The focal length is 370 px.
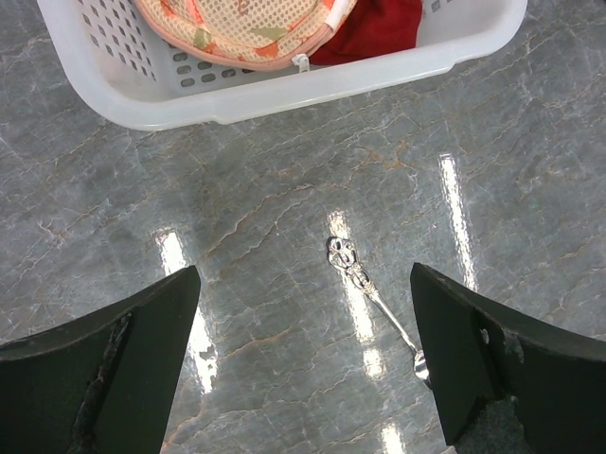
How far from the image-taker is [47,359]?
64 millimetres

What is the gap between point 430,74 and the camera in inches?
8.41

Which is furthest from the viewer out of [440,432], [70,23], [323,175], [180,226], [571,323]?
[571,323]

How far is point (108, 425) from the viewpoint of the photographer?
0.083 metres

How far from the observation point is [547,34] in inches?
13.76

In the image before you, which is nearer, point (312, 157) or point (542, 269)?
point (312, 157)

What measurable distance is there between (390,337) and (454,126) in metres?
0.200

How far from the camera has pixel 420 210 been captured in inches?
13.13

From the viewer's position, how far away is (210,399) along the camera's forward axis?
30.4cm

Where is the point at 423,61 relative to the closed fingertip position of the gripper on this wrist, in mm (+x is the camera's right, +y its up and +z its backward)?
(68, 114, -61)

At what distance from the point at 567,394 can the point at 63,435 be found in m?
0.090

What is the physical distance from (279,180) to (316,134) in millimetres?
49

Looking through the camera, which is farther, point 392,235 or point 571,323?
point 571,323

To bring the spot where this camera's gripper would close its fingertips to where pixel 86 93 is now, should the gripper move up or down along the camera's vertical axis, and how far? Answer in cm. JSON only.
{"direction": "up", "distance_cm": 8.4}

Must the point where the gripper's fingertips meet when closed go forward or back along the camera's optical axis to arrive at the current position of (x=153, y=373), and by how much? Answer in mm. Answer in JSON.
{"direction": "back", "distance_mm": 43}

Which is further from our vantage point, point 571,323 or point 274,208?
point 571,323

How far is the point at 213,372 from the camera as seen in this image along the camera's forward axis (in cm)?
30.3

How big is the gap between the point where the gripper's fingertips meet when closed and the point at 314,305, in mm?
175

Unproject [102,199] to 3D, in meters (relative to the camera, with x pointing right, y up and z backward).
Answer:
(-0.154, 0.022, -0.276)

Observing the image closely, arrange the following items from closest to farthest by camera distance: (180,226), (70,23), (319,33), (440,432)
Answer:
(70,23) < (319,33) < (180,226) < (440,432)

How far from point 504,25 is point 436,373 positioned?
0.212 metres

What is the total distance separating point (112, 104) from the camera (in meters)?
0.179

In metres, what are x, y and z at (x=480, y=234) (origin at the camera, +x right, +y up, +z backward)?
(0.163, -0.005, -0.349)

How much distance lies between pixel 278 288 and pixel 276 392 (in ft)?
0.297

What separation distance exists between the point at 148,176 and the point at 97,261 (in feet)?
0.246

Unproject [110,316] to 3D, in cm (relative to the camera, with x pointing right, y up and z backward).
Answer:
(-5.0, -2.2, -9.3)

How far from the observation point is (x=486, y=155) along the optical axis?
1.130 feet
